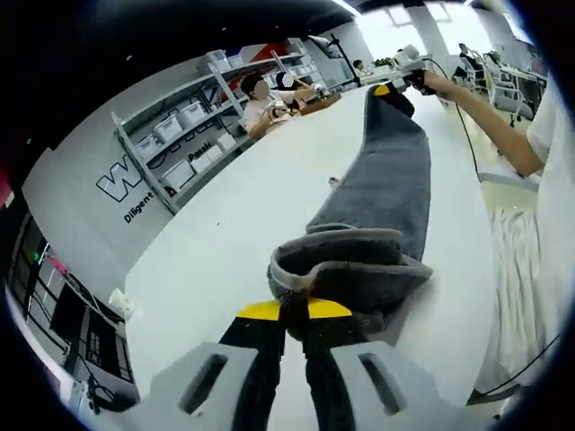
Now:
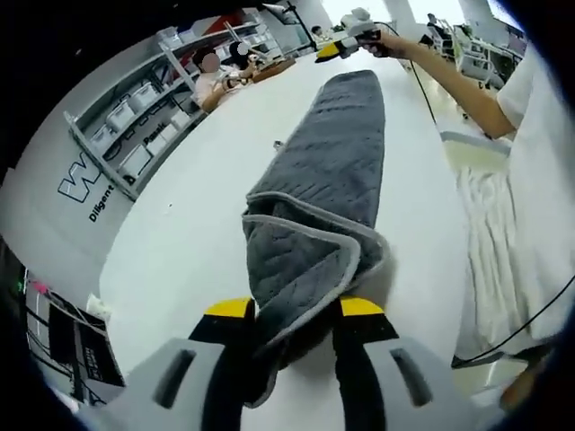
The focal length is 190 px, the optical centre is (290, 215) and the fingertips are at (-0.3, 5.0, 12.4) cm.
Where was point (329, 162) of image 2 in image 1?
[382, 202]
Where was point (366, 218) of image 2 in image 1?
[414, 255]
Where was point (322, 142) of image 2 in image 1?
[376, 182]
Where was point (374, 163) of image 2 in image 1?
[422, 205]
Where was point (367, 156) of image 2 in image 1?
[415, 199]
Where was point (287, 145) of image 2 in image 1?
[343, 183]
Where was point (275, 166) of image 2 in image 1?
[331, 202]
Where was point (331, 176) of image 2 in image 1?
[383, 216]
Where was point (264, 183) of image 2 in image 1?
[322, 217]
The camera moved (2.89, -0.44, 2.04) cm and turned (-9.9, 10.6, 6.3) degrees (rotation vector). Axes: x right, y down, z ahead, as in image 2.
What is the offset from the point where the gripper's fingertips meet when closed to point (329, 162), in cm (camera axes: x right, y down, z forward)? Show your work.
In image 1: (382, 202)
Lens distortion: too large to triangulate
Depth: about 25.4 cm
Right of the camera: about 5.3 cm
Down from the camera: about -7.4 cm
Offset = (right, down, depth) - fingertips = (5.3, -7.4, 25.4) - (-0.3, 5.0, 12.4) = (5.6, -12.4, 13.0) cm
Between the fingers? no
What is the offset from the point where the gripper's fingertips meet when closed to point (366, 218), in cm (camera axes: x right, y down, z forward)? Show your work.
In image 1: (414, 255)
Lens distortion: too large to triangulate
Depth: about 18.4 cm
Right of the camera: about 7.7 cm
Down from the camera: about 0.4 cm
Offset = (right, down, depth) - fingertips = (7.7, 0.4, 18.4) - (-0.3, 5.0, 12.4) = (8.0, -4.6, 6.0) cm
Between the fingers? no
